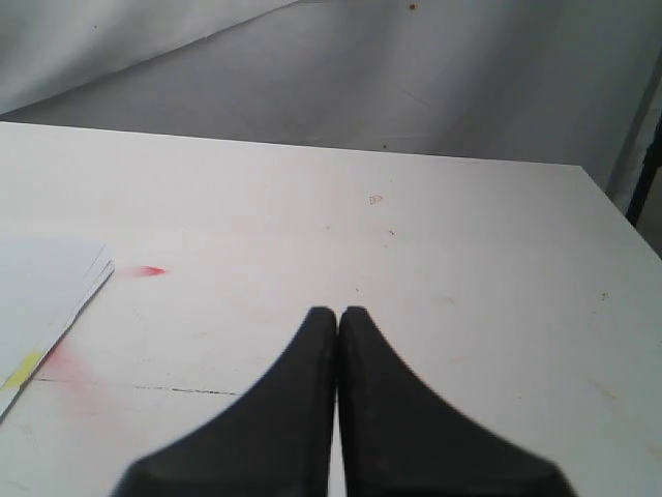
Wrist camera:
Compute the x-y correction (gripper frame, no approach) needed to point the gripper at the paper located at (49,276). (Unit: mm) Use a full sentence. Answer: The gripper should go 224 millimetres to the left and 108 millimetres down.
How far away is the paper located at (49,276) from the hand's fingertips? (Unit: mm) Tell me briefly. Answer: Measured from the fingertips, the paper is 371 millimetres away.
